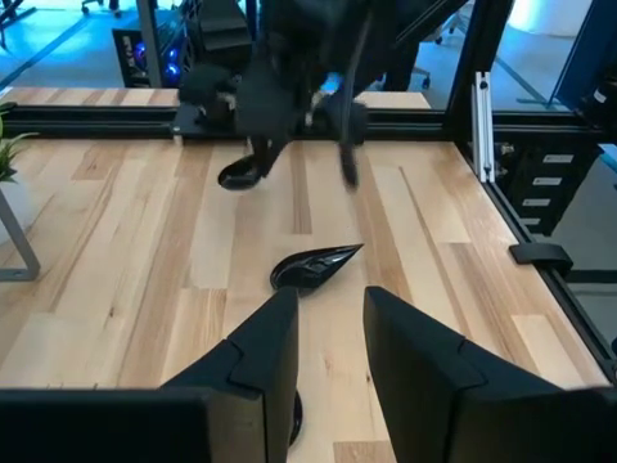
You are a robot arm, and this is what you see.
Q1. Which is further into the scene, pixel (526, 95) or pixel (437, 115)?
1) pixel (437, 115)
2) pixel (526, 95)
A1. 2

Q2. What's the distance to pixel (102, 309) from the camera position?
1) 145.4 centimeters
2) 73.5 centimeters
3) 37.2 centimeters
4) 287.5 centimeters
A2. 3

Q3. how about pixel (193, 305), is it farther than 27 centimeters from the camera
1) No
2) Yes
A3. 2

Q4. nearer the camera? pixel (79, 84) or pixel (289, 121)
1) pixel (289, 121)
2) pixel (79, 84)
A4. 1

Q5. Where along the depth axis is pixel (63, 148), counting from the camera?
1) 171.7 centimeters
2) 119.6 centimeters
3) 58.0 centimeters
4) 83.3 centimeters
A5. 3

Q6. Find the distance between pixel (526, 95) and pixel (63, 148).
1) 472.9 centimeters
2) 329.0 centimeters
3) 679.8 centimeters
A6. 2

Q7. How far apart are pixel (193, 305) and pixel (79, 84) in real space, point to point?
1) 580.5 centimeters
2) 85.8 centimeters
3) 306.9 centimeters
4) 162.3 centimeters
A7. 3

